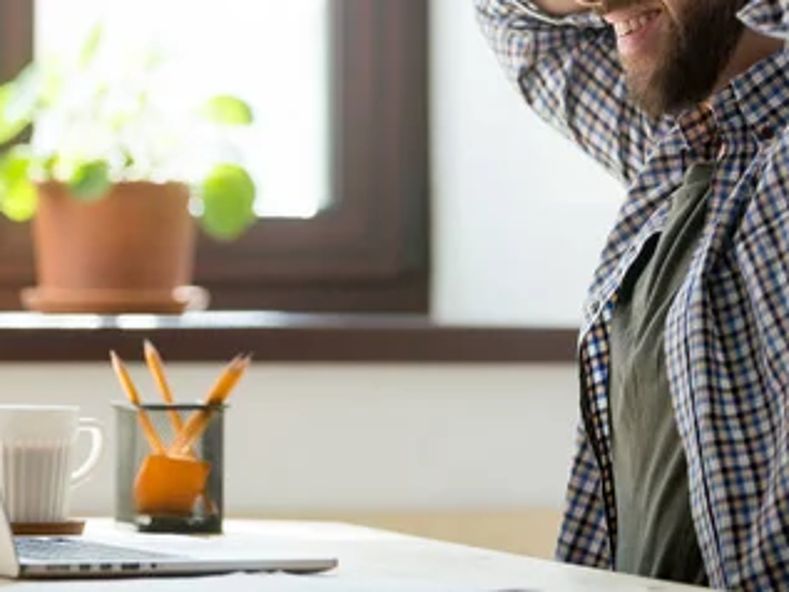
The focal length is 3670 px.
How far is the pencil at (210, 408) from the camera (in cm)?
292.8
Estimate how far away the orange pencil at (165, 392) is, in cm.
300.1
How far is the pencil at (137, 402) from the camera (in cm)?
293.4
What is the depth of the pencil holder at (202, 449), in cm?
290.1
